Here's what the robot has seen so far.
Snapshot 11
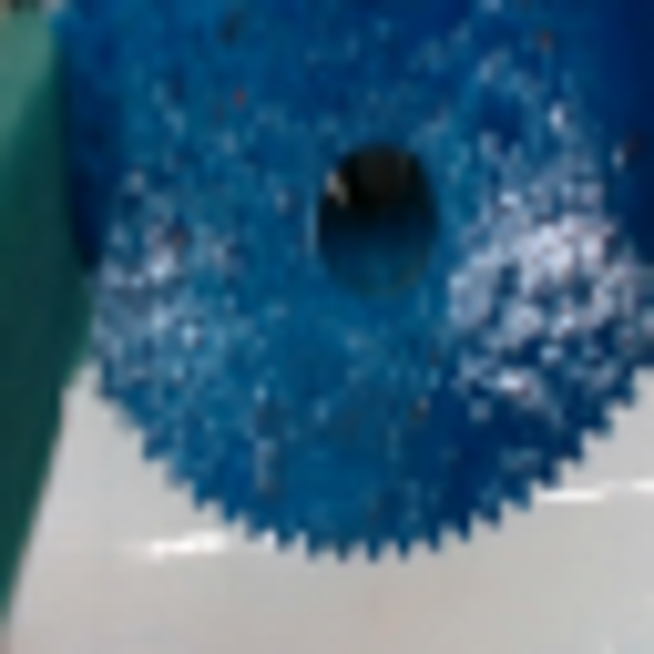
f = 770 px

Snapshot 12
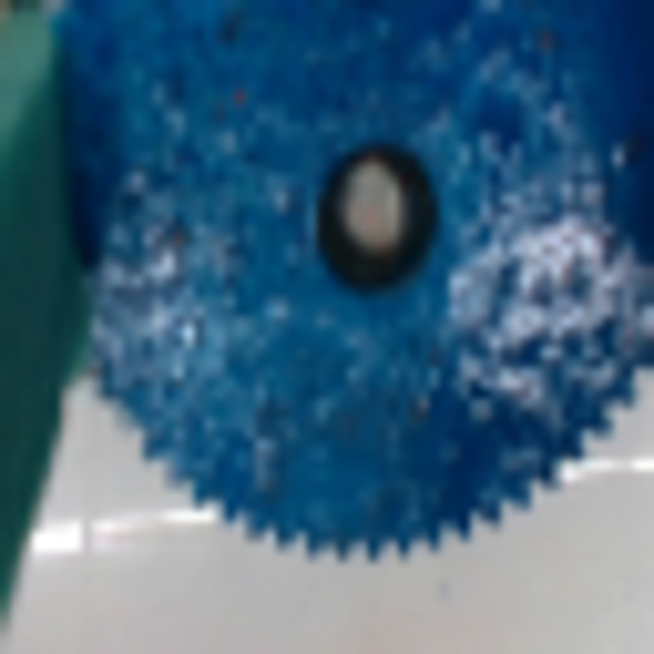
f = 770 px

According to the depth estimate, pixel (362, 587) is 36 cm from the camera.
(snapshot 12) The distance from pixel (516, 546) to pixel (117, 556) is 19 cm.
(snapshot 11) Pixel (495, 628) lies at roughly 37 cm from the camera.
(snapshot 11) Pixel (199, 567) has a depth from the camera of 38 cm.
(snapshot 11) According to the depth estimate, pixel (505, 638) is 37 cm from the camera.
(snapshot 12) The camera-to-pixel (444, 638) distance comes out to 37 cm.
